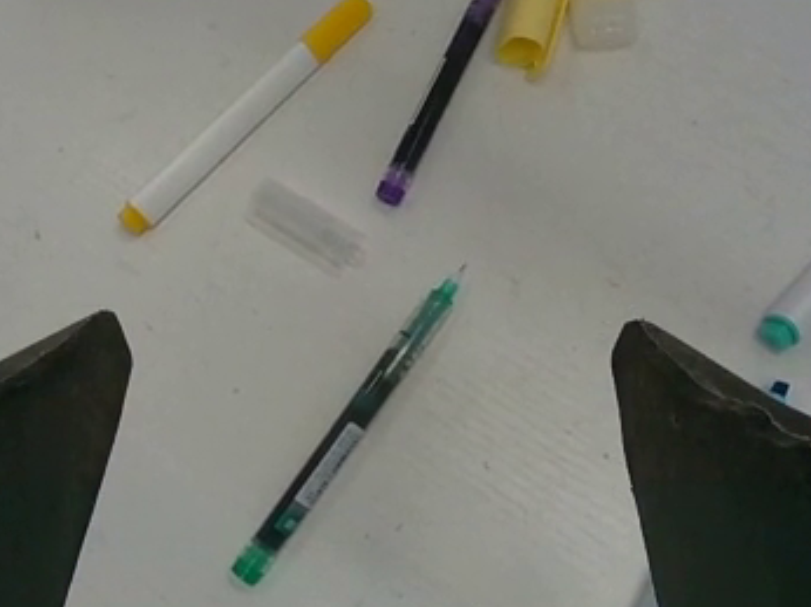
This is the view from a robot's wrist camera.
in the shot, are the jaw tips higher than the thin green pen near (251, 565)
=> yes
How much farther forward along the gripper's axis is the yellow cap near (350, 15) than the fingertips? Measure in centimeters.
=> 20.3 cm
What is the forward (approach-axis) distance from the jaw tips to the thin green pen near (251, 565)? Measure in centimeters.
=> 1.9 cm
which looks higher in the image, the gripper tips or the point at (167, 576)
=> the gripper tips
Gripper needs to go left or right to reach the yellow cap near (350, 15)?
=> left
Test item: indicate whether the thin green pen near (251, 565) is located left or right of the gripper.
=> left
